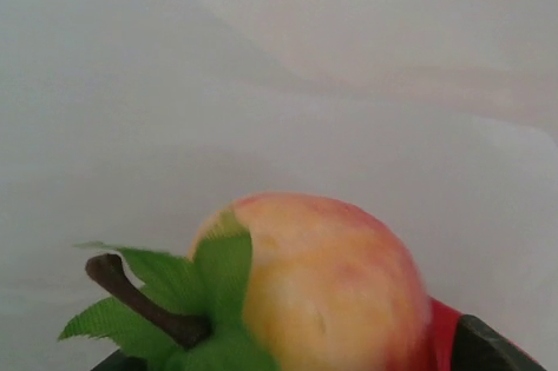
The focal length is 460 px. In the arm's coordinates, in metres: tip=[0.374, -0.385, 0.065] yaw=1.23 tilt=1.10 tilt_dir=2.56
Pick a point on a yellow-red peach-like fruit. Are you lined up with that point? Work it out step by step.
Yellow-red peach-like fruit: at (322, 311)
Where the gripper would land if it went straight down: (315, 342)
Offset right in the picture ~ -0.010 m
Offset up in the picture ~ -0.001 m
Picture right, in the arm's axes = (cos(yaw), sin(yaw)) = (cos(1.23), sin(1.23)) = (0.334, 0.942)
Picture up, in the arm's axes = (-sin(yaw), cos(yaw)) = (-0.942, 0.334)
Move = offset right * picture right + offset up * picture up = -0.010 * (0.334, 0.942) + (-0.001) * (-0.942, 0.334) = (-0.002, -0.010) m
Goal = tip + move = (0.374, -0.385) + (-0.002, -0.010) = (0.372, -0.395) m
Length of the move = sqrt((-0.002)**2 + (-0.010)**2) = 0.010 m
Lined up (within 0.02 m)? 0.010 < 0.02, so yes
